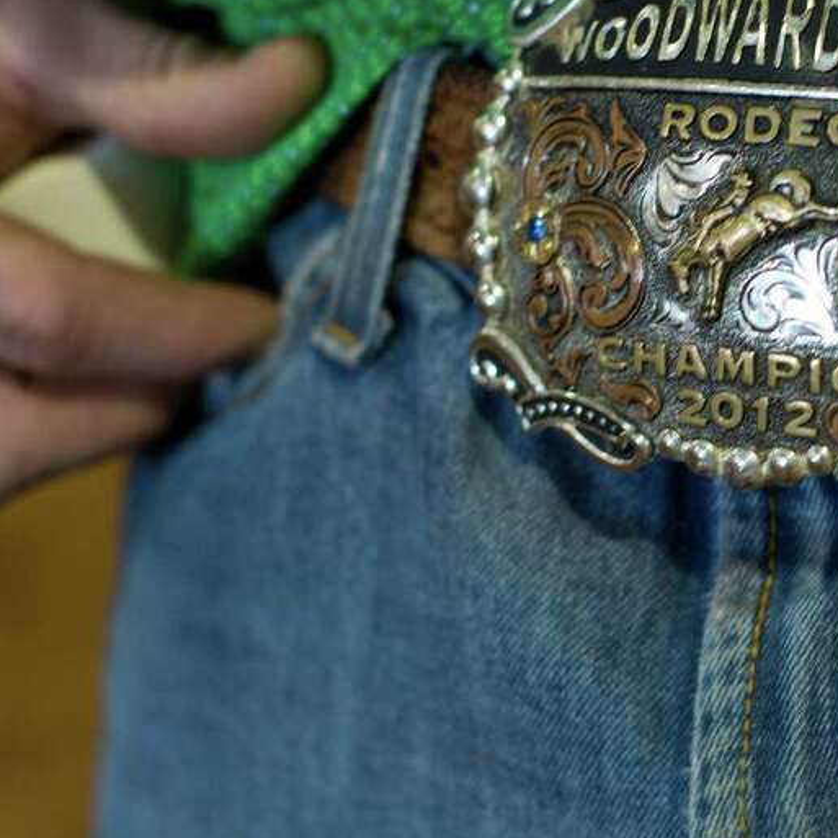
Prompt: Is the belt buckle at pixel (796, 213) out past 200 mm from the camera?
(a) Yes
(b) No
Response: (a) Yes

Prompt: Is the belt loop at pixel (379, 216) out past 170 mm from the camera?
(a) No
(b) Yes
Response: (b) Yes

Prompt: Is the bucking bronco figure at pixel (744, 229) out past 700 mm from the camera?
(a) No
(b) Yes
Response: (a) No

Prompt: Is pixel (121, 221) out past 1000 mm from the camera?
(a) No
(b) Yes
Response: (a) No

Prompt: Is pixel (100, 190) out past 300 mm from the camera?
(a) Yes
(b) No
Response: (a) Yes

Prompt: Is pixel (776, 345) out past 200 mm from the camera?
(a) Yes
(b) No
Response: (a) Yes

